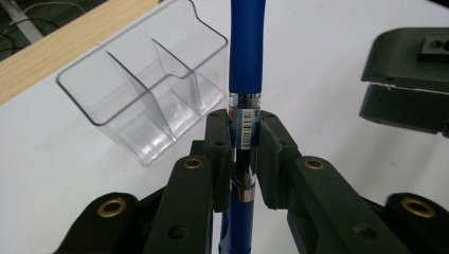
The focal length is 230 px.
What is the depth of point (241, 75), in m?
0.095
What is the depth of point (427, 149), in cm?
24.9
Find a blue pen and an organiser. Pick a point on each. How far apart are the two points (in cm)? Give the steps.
Blue pen: at (248, 127), depth: about 10.0 cm
Organiser: at (139, 61), depth: about 21.5 cm
Gap in the image plane: about 10.9 cm
Depth gap = 21.5 - 10.0 = 11.5 cm
Straight-line distance = sqrt(gap in the image plane^2 + depth gap^2) = sqrt(10.9^2 + 11.5^2) = 15.8 cm
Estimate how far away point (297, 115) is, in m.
0.267
